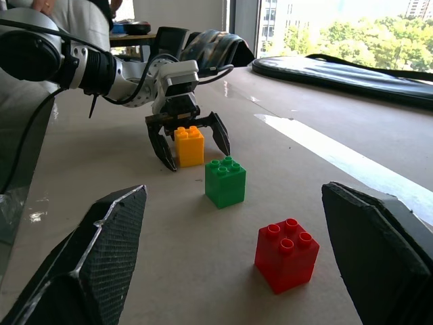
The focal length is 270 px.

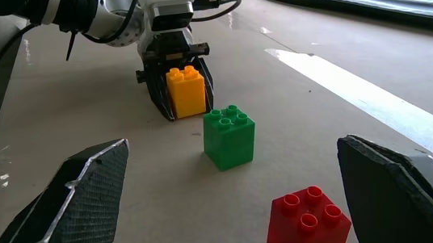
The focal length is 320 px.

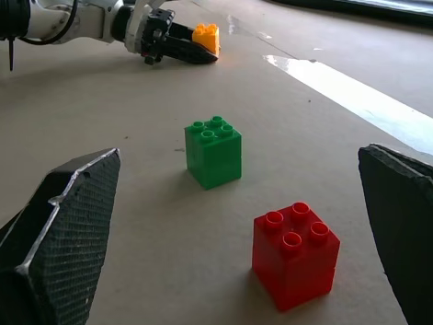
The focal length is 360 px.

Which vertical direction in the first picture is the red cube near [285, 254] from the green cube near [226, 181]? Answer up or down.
Down.

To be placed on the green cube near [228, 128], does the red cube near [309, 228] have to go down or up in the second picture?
Up.

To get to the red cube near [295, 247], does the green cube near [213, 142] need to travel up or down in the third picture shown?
Down.

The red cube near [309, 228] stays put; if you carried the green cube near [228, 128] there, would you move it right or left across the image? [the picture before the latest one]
Right.

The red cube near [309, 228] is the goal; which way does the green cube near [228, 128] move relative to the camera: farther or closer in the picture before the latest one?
Closer.

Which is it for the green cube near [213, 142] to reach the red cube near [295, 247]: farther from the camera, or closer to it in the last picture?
Closer.

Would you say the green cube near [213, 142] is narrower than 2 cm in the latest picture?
No.

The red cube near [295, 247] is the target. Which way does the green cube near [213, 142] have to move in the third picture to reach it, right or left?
Right.

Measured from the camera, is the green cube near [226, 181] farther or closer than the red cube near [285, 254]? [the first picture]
Farther.

